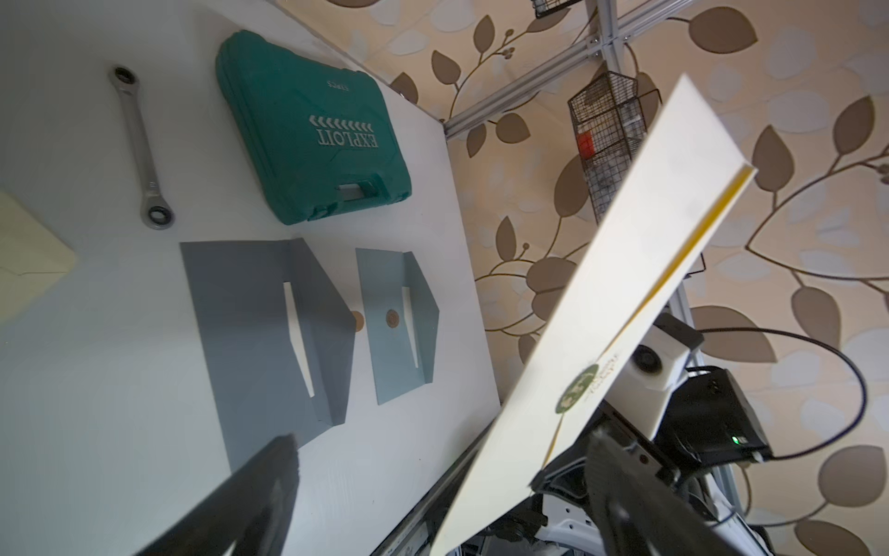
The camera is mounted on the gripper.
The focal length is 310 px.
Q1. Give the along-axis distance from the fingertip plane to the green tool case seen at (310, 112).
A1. 36.2 cm

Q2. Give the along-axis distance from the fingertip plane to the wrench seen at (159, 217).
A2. 20.9 cm

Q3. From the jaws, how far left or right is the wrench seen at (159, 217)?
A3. left by 25.6 cm

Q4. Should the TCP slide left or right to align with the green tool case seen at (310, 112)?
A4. left

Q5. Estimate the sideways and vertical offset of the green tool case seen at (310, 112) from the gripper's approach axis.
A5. left by 16.3 cm, then up by 8.5 cm

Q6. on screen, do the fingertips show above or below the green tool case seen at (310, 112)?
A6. below

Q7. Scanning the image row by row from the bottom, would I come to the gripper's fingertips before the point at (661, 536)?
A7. no

